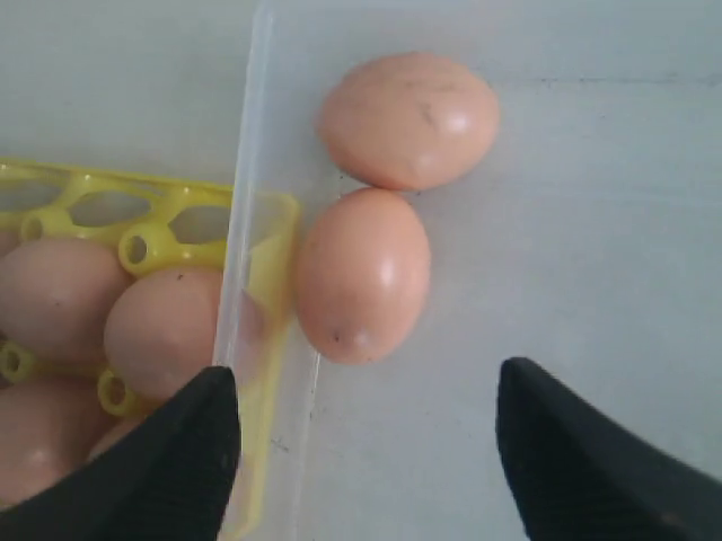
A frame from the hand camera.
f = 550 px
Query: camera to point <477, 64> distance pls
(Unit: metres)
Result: 0.194 m
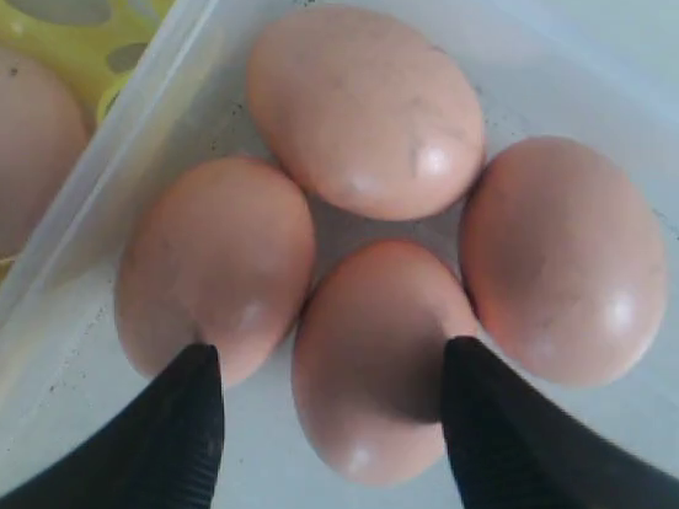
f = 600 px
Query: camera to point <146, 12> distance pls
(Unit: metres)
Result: 0.149 m
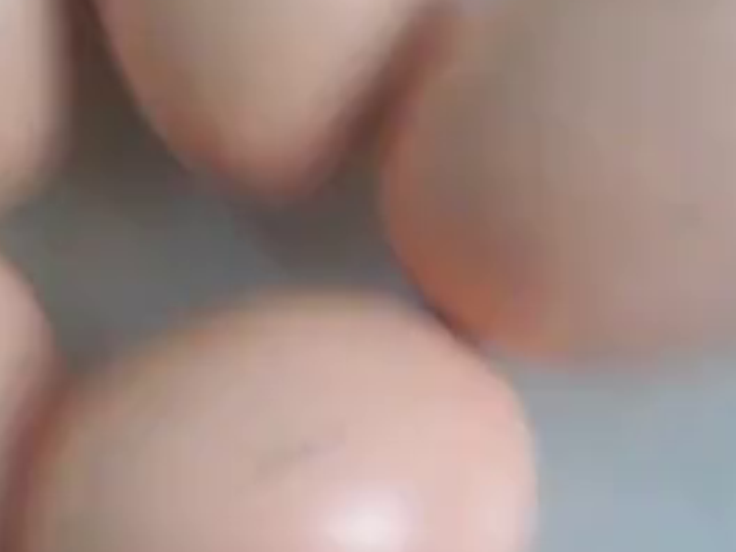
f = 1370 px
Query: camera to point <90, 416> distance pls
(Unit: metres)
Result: 0.137 m
